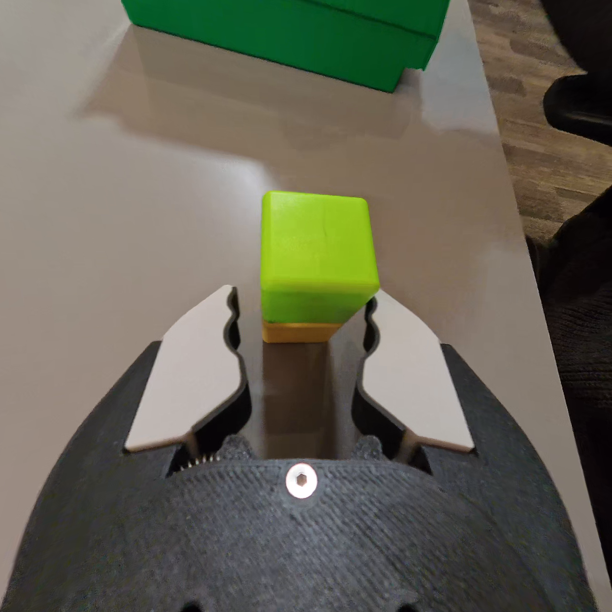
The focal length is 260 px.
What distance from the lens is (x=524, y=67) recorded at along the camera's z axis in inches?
70.11

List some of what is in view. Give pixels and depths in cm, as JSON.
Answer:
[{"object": "brown floor", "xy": [546, 149], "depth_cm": 148.2}, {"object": "big green bin", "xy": [298, 36], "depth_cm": 23.4}, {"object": "lime green block", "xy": [316, 256], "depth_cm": 8.8}, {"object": "yellow block", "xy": [298, 332], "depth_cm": 13.3}]

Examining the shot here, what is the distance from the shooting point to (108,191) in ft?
0.592

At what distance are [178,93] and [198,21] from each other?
0.077 meters

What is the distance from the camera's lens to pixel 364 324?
0.174m

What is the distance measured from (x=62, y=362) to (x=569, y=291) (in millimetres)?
411

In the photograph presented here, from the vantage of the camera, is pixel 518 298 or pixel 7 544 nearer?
pixel 7 544

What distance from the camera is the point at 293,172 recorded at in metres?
0.212

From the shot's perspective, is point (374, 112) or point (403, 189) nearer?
point (403, 189)

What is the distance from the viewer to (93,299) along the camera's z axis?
0.504 ft

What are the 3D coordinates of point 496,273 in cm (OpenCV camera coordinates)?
(15.2, -2.6, 20.6)

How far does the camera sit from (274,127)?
8.94 inches

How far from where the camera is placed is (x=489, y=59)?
1748 mm

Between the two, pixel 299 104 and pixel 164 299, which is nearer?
pixel 164 299

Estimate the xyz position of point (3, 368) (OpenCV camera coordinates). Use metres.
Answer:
(-0.159, 0.033, 0.135)

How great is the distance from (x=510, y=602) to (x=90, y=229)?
0.234m

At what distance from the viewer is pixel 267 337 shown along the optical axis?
0.475 feet

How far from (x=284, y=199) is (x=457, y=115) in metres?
0.295
